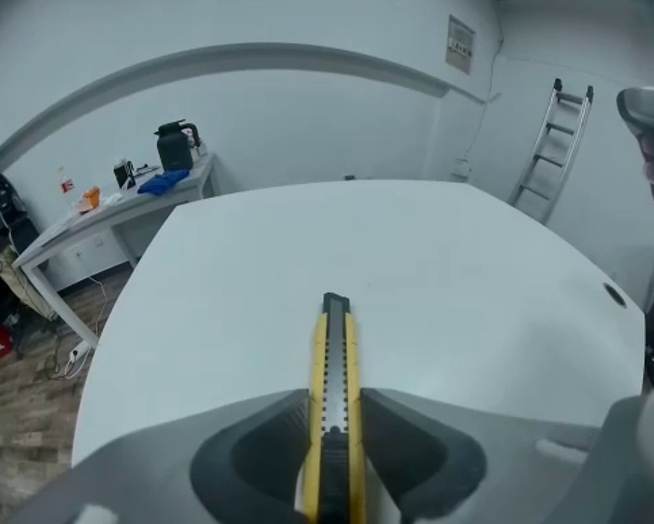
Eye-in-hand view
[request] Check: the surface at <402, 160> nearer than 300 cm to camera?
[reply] Yes.
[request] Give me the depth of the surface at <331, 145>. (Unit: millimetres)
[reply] 1549 mm.
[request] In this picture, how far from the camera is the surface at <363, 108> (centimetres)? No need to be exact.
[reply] 146 cm.
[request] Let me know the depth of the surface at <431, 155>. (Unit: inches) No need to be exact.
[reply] 76 in.
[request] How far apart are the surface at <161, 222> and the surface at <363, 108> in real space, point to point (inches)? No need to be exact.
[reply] 69 in.
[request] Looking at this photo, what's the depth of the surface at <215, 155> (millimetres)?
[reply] 1258 mm.
